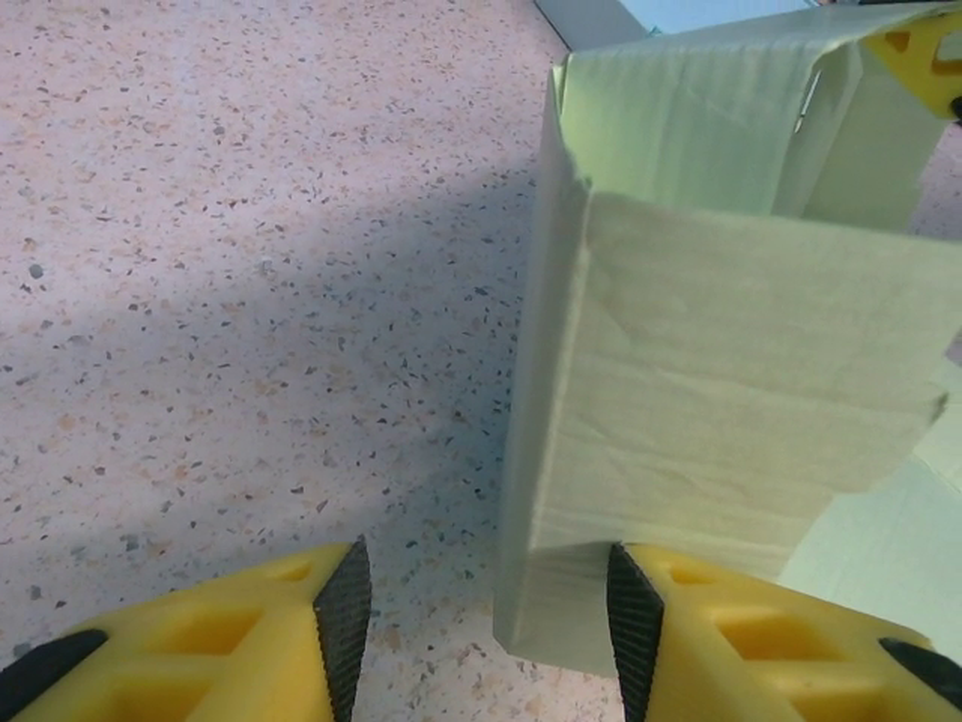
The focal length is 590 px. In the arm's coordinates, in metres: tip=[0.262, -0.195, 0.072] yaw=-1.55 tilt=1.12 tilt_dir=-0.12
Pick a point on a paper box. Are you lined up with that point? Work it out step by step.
Paper box: at (740, 327)
Where the gripper would land, going straight down: (420, 645)
Gap right in the picture ≈ 0.015 m
Gap up in the picture ≈ 0.015 m
Picture right, in the arm's axes = (cos(yaw), sin(yaw)) = (cos(-1.55), sin(-1.55)) = (0.021, -1.000)
Picture up, in the arm's axes = (-sin(yaw), cos(yaw)) = (1.000, 0.021)
Move = gap right × picture right + gap up × picture up = 0.015 × (0.021, -1.000) + 0.015 × (1.000, 0.021) = (0.015, -0.015) m
Target = tip + move = (0.262, -0.195) + (0.015, -0.015) = (0.277, -0.210) m
Distance to move = √(0.015² + (-0.015)²) = 0.021 m
Lined up (within 0.02 m)? 0.021 ≥ 0.02, so no
